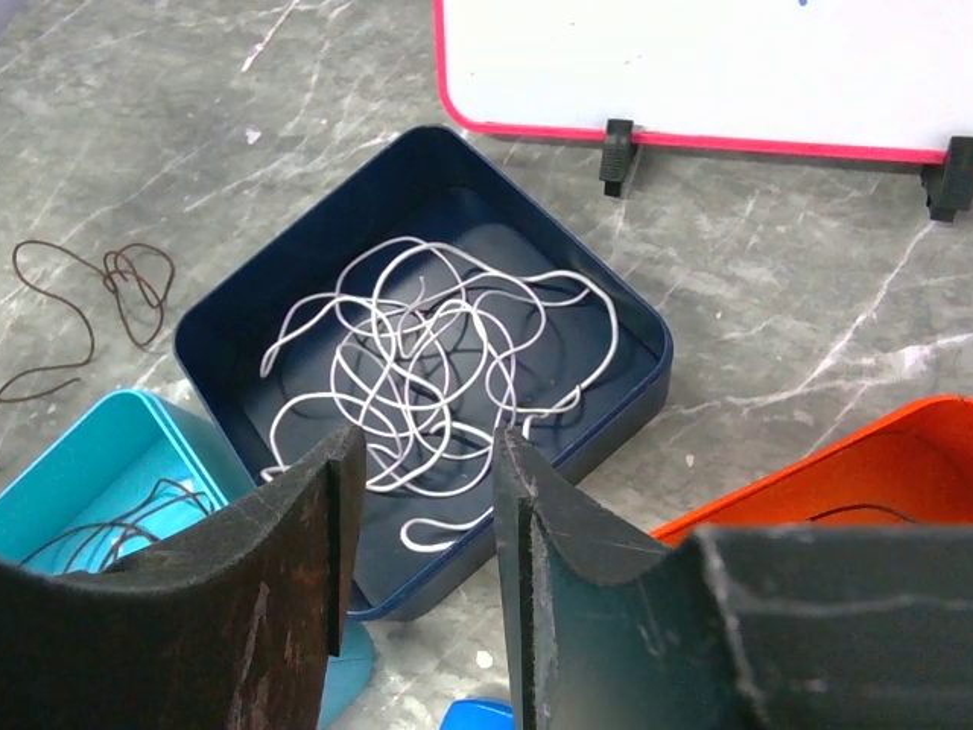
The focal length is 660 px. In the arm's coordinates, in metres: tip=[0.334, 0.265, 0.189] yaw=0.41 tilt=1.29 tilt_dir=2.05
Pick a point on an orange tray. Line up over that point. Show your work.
Orange tray: pixel (940, 463)
Going straight down, the gripper lands at: (536, 549)
Offset right in the image ≈ 0.173 m
Offset up in the image ≈ 0.029 m
Image right, in the arm's axes = (cos(yaw), sin(yaw)) = (cos(0.41), sin(0.41)) = (0.917, 0.399)
Image up, in the arm's axes = (-sin(yaw), cos(yaw)) = (-0.399, 0.917)
Move = offset right × image right + offset up × image up = 0.173 × (0.917, 0.399) + 0.029 × (-0.399, 0.917) = (0.147, 0.096) m
Goal = tip + move = (0.334, 0.265) + (0.147, 0.096) = (0.481, 0.361) m
Distance to move = √(0.147² + 0.096²) = 0.176 m
Lined up before moving (within 0.02 m)? 0.176 ≥ 0.02, so no
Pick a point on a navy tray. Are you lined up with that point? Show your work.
Navy tray: pixel (429, 190)
Going straight down, the gripper lands at: (536, 549)
Offset right in the image ≈ -0.050 m
Offset up in the image ≈ 0.202 m
Image right, in the arm's axes = (cos(yaw), sin(yaw)) = (cos(0.41), sin(0.41)) = (0.917, 0.399)
Image up, in the arm's axes = (-sin(yaw), cos(yaw)) = (-0.399, 0.917)
Move = offset right × image right + offset up × image up = -0.050 × (0.917, 0.399) + 0.202 × (-0.399, 0.917) = (-0.126, 0.165) m
Goal = tip + move = (0.334, 0.265) + (-0.126, 0.165) = (0.208, 0.430) m
Distance to move = √((-0.126)² + 0.165²) = 0.208 m
Lined up (within 0.02 m)? 0.208 ≥ 0.02, so no
